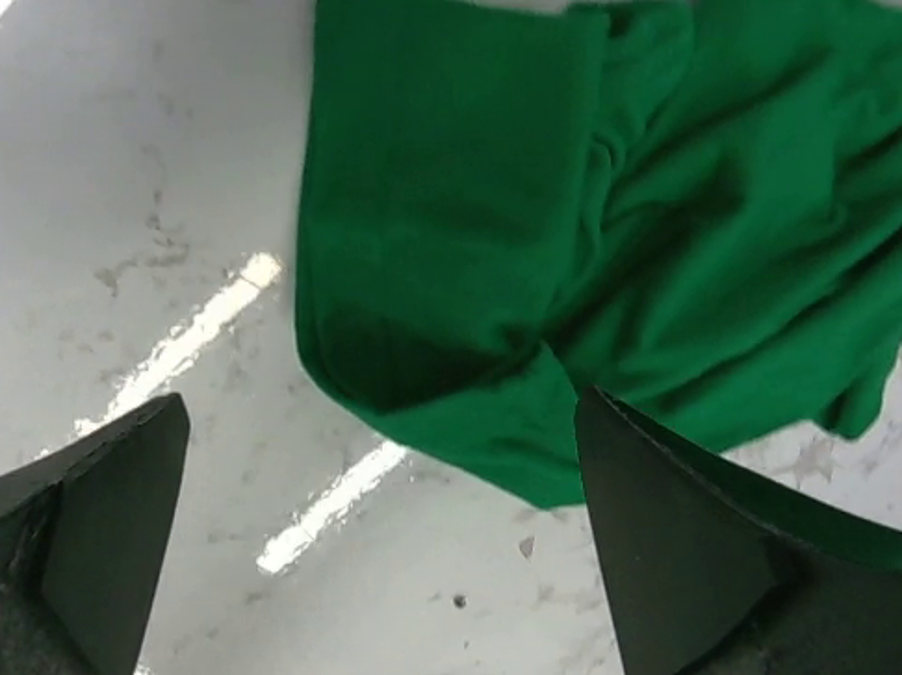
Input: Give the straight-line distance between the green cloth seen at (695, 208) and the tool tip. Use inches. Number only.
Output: 4.5
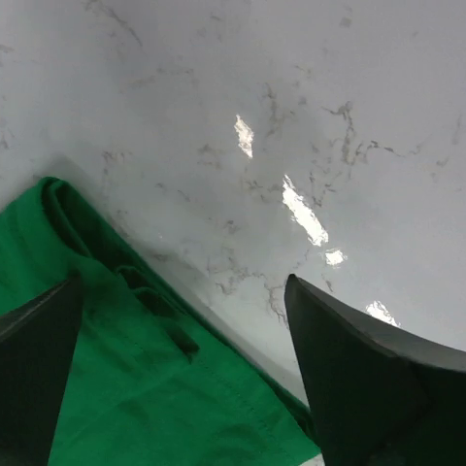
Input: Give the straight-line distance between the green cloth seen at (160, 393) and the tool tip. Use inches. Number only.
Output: 2.9
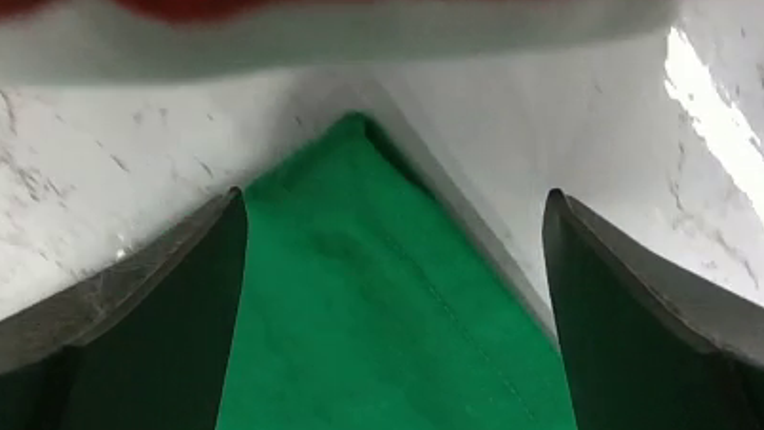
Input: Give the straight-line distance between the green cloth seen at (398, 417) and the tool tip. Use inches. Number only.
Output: 2.5
